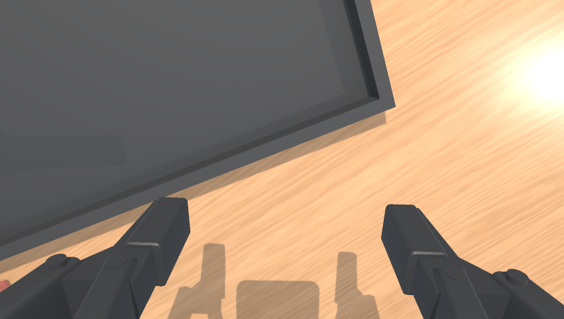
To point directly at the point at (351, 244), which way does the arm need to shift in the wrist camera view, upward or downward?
Down

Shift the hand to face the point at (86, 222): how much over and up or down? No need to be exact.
Left 11 centimeters, then down 3 centimeters

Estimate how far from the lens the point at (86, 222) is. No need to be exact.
18 centimeters

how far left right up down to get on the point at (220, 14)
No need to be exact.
Left 3 centimeters, then up 7 centimeters

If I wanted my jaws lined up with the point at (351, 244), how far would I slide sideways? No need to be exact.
Right 4 centimeters

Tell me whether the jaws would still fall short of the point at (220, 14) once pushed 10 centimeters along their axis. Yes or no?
No

